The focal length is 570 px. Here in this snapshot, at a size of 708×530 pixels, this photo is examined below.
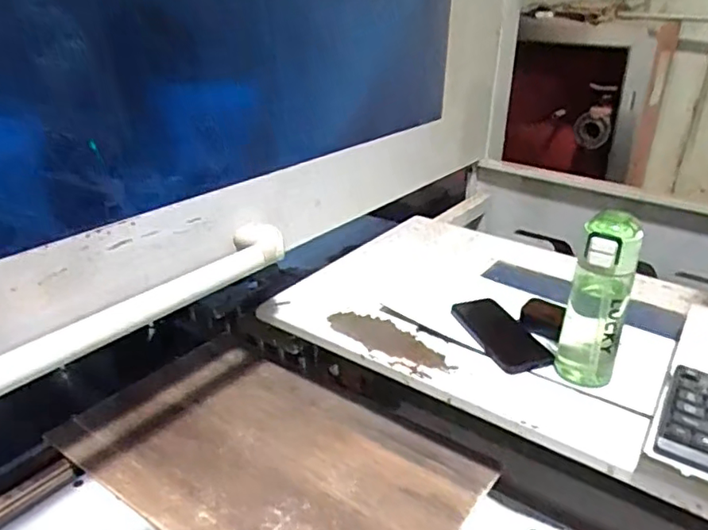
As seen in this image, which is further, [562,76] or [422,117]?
[562,76]

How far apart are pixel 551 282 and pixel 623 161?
755 millimetres

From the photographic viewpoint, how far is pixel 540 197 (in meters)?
1.333

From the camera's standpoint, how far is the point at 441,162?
1260 mm

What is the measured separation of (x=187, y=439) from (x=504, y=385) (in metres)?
0.466

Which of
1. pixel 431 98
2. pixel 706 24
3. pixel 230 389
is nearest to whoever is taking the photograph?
pixel 230 389

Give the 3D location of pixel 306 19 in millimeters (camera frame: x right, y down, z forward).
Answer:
(-50, -258, 602)

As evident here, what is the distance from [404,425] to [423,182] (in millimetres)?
565

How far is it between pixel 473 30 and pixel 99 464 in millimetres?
982

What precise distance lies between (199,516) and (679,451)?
560 millimetres

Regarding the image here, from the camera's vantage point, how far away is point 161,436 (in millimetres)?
854

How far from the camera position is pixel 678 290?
36.71 inches

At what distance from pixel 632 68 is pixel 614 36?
0.086 m

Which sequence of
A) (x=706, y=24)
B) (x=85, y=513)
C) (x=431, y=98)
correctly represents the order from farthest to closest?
(x=706, y=24) > (x=431, y=98) > (x=85, y=513)

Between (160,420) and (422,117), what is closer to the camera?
(160,420)

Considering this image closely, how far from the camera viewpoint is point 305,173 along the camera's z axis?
0.961 m

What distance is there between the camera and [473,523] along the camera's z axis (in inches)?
27.61

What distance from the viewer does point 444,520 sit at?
0.709 metres

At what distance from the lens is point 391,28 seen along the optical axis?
33.95 inches

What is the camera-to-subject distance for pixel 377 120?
1024 mm

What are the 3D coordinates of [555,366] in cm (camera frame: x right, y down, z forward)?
(27.5, 13.8, 77.7)

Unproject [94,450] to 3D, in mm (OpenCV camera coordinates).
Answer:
(-377, 270, 836)
